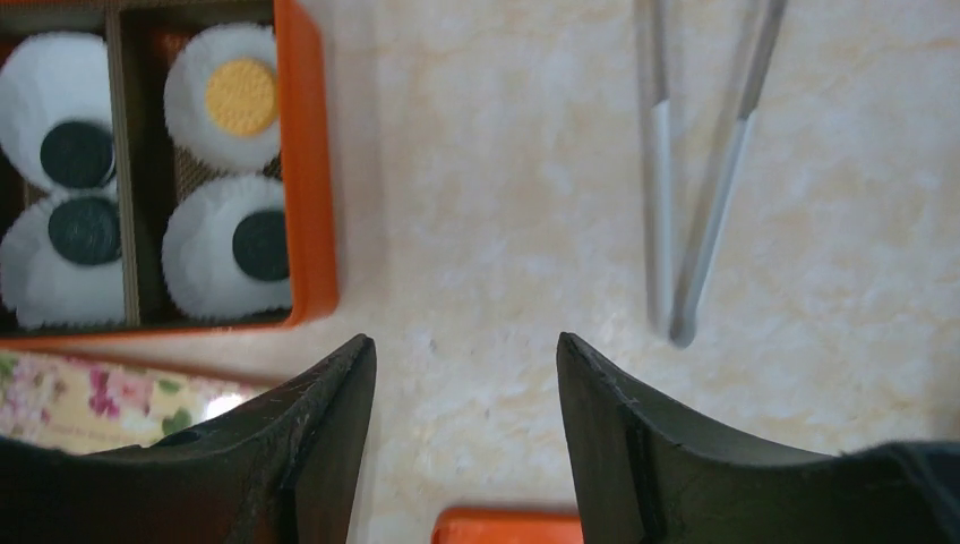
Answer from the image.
[request] To push the orange cookie aside, should the gripper travel along the left or right part of the frame?
[reply] left
[request] Sliding the camera sideways to get the floral tray seen at [82, 405] out of the shot quickest, which way should it move, right or left?
[reply] right
